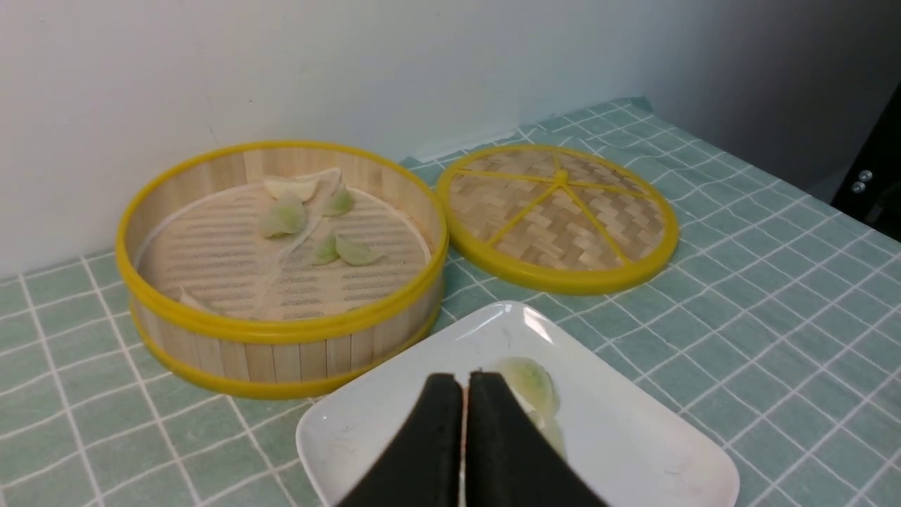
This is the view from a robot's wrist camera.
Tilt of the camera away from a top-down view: 52°
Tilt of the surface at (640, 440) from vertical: 84°
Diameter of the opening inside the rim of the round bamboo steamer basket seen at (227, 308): 26 cm
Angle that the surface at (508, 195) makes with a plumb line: 79°
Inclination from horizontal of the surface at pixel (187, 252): 1°
